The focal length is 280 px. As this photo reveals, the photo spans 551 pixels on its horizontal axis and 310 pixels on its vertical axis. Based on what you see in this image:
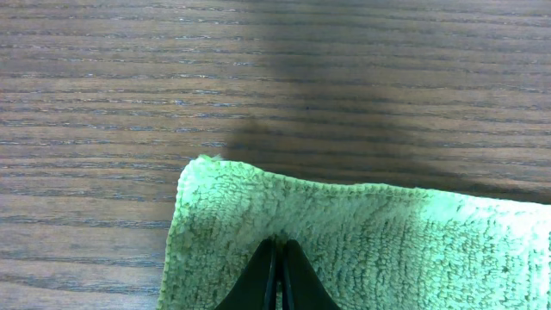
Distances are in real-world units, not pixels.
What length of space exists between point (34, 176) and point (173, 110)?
0.056 meters

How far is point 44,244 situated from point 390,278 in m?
0.123

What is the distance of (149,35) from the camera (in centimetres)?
11.6

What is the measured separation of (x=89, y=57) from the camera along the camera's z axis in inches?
4.48

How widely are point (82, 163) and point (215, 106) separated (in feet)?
0.179

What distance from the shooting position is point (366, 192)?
0.098 meters

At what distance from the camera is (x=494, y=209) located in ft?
0.325

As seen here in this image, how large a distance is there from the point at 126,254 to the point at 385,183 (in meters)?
0.098

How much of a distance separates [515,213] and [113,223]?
145mm

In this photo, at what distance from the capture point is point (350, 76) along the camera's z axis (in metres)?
0.115

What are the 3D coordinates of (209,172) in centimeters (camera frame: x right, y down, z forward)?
(-2.4, 0.6, 9.9)

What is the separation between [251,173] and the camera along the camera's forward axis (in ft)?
0.323

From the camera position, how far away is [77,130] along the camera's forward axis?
107mm

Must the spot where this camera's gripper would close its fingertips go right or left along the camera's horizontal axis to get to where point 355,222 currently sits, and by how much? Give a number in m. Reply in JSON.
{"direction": "right", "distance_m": 0.029}

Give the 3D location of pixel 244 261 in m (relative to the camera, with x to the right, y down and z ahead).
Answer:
(-0.011, 0.037, 0.098)

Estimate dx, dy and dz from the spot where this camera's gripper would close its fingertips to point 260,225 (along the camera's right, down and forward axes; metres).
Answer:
(-0.005, -0.009, 0.003)

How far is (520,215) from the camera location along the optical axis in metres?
0.099

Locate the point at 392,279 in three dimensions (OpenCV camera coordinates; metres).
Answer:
(0.040, 0.043, 0.096)

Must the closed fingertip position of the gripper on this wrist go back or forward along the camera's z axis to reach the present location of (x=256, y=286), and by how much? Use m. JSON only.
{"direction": "back", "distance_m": 0.032}

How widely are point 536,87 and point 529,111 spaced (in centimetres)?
1.2

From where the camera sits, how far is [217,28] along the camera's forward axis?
11.8cm

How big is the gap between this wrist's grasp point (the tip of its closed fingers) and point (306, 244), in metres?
0.012
